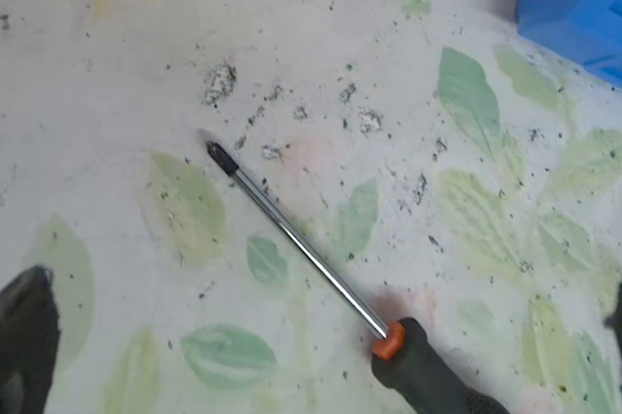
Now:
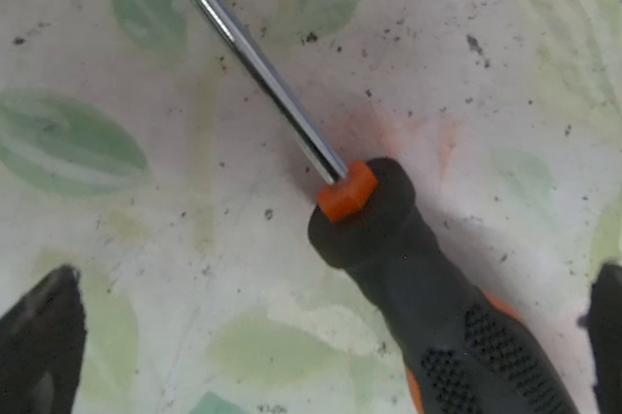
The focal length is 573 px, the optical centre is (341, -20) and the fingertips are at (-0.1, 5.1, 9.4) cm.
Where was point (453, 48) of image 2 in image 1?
[423, 245]
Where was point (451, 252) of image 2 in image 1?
[451, 367]
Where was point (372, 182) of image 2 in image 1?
[403, 331]
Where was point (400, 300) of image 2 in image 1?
[429, 398]
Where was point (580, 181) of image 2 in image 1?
[506, 310]
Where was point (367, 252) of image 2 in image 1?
[410, 372]
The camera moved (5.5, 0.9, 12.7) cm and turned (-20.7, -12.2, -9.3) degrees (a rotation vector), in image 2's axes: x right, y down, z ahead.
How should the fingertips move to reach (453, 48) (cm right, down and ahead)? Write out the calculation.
Match in image 1: (423, 245)
Lens distortion: small, but non-square pixels can throw off triangulation
Depth by eye ≈ 14.0 cm
Right of the camera = (x - centre x) × depth / focal length = (453 - 341) × 14.0 / 573 = 2.7 cm
Down from the camera = (y - centre y) × depth / focal length = (48 - (-20)) × 14.0 / 573 = 1.7 cm
From the fingertips = (right, down, depth) - fingertips = (2.7, 1.7, 14.0) - (-0.1, 5.1, 9.4) = (2.8, -3.4, 4.6) cm
Between the fingers? no
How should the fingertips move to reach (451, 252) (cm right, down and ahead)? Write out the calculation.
Match in image 1: (451, 367)
Lens distortion: small, but non-square pixels can throw off triangulation
Depth by eye ≈ 14.5 cm
Right of the camera ≈ 2.8 cm
Down from the camera ≈ 6.5 cm
From the fingertips = (right, down, depth) - fingertips = (2.8, 6.5, 14.5) - (-0.1, 5.1, 9.4) = (2.9, 1.4, 5.1) cm
Between the fingers? no
